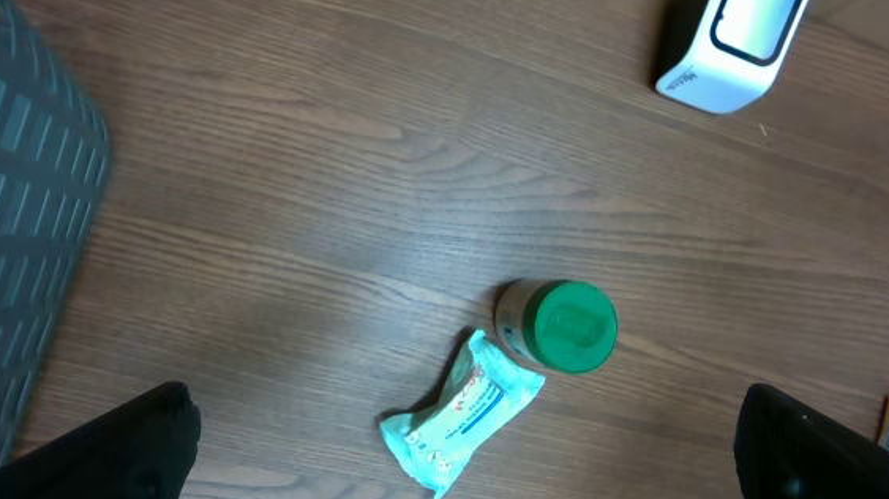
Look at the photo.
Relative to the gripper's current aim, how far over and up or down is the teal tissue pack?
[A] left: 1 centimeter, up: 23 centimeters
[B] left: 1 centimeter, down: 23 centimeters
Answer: B
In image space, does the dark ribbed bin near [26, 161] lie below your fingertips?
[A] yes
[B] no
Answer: B
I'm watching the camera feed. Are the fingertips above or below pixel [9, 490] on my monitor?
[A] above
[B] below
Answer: A
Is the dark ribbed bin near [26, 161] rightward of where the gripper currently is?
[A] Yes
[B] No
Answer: B
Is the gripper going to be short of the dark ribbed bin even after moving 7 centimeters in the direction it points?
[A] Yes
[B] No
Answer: A
